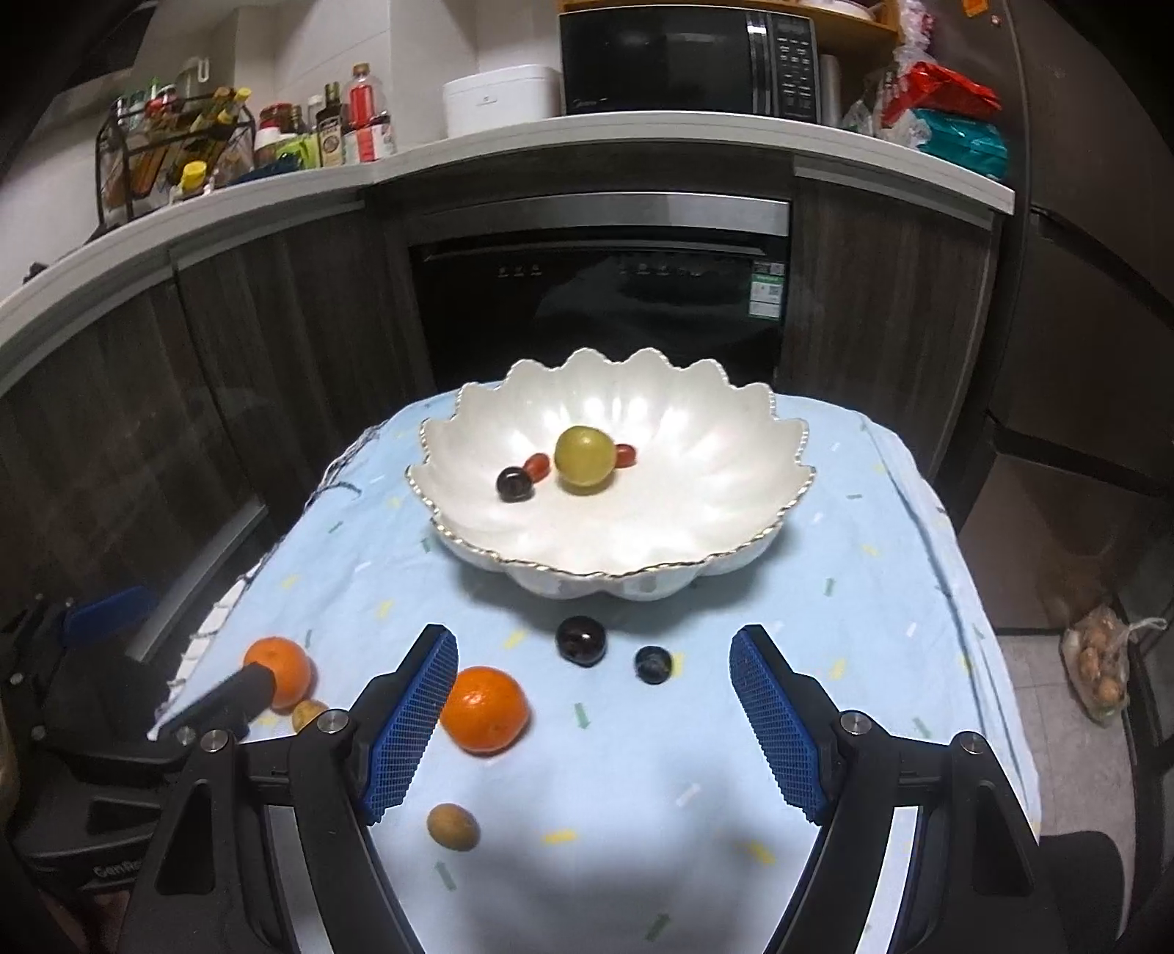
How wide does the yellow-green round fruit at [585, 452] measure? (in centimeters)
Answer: 4.5cm
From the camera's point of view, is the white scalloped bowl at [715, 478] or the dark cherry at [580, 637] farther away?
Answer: The white scalloped bowl
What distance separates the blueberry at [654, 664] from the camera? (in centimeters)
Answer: 22.5cm
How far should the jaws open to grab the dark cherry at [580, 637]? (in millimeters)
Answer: 27mm
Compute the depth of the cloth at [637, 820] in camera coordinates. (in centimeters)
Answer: 16.8cm
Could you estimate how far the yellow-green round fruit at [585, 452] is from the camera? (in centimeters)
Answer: 32.4cm
